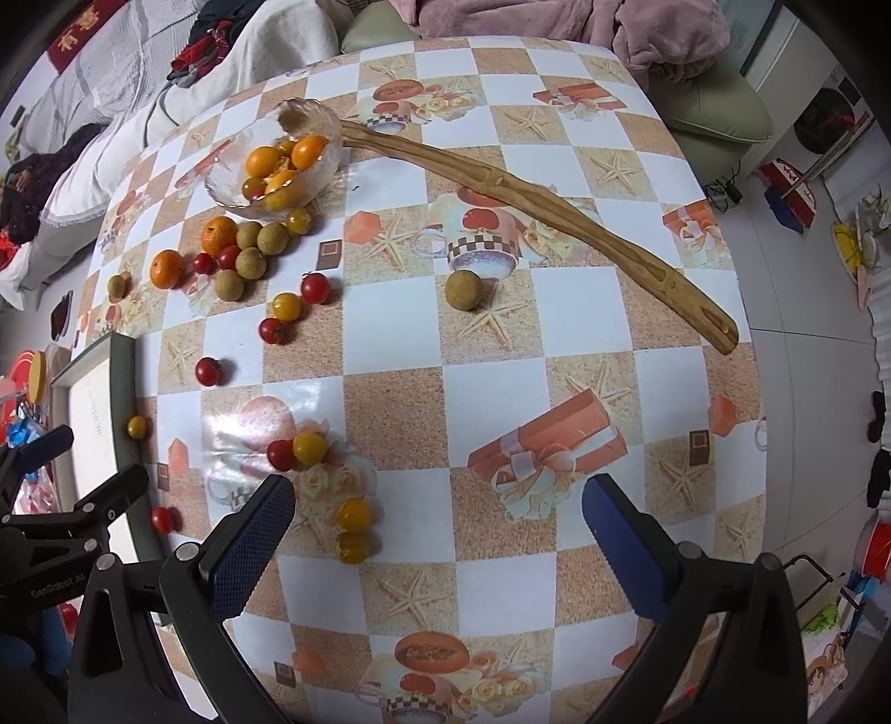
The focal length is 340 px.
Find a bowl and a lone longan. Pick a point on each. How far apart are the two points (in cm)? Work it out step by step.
Bowl: at (276, 167), depth: about 23.4 cm
Lone longan: at (464, 290), depth: about 20.5 cm
Gap across the image: about 20.5 cm
Depth gap = 23.4 - 20.5 = 2.9 cm
Distance = sqrt(gap across the image^2 + depth gap^2) = sqrt(20.5^2 + 2.9^2) = 20.7 cm
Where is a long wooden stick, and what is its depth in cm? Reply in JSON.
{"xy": [535, 212], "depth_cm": 21.9}
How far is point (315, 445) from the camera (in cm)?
20.5
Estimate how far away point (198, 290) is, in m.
0.249
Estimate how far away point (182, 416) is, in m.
0.233
